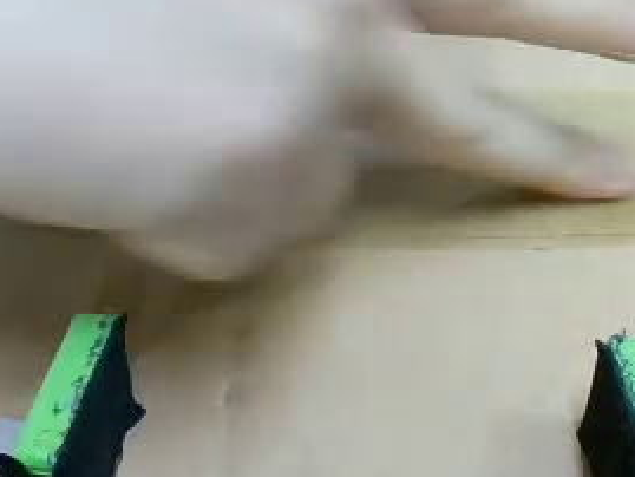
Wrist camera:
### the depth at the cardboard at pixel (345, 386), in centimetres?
15.1 cm, roughly.

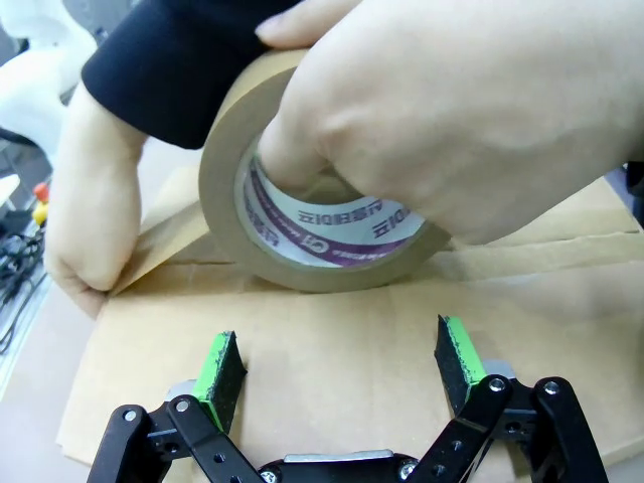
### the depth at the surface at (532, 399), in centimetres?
11.1 cm, roughly.

